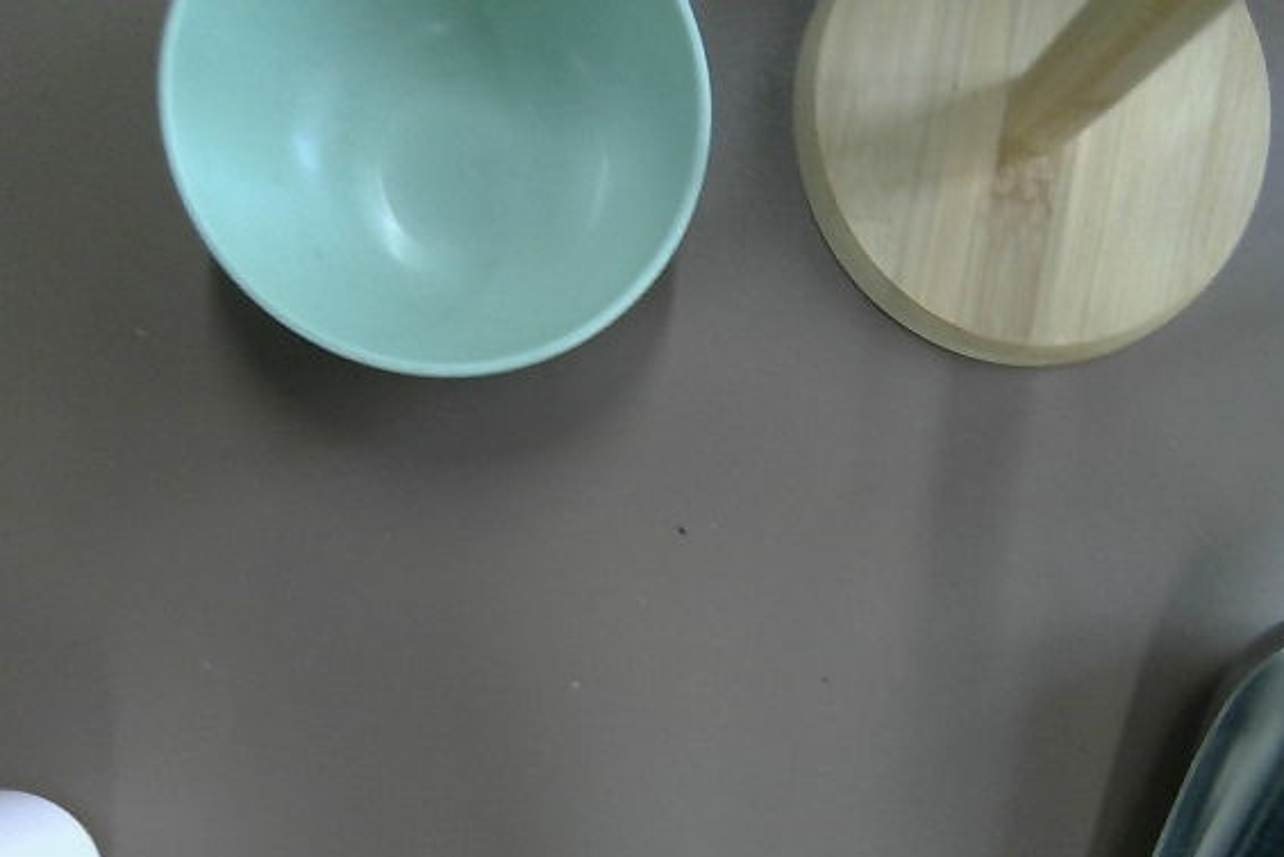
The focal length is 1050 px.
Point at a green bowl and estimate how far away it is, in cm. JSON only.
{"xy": [446, 187], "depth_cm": 30.5}
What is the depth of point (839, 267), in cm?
32.9
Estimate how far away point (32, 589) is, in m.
0.312
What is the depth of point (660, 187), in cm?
27.8
